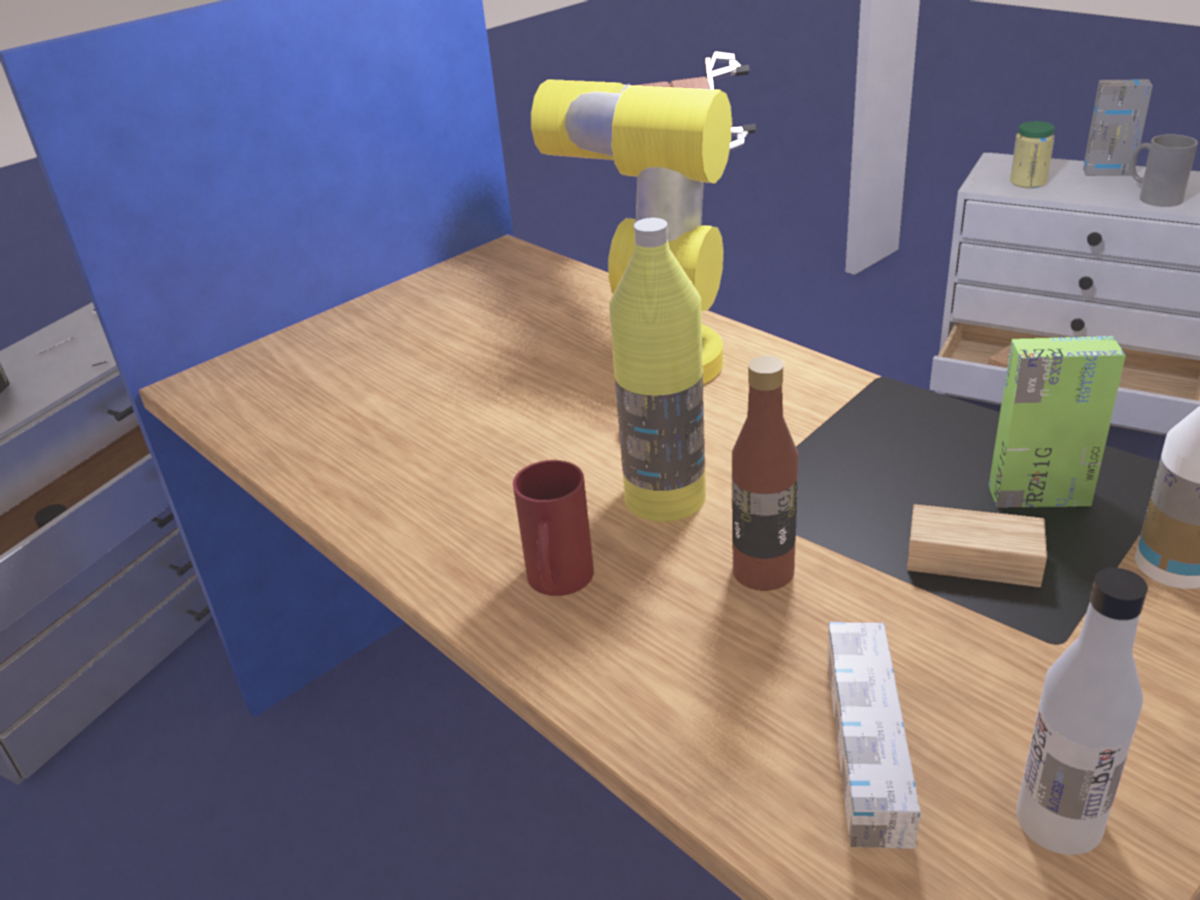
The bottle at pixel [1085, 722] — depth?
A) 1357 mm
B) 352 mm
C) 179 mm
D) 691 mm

D

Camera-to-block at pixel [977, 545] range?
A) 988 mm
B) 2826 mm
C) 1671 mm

A

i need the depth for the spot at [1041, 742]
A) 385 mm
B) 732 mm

B

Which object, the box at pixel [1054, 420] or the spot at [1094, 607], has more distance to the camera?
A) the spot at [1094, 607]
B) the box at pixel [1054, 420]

B

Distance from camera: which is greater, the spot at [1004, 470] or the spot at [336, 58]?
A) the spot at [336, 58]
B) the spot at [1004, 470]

A

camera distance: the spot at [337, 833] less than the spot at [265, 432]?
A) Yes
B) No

B

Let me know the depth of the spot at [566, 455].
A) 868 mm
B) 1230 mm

B

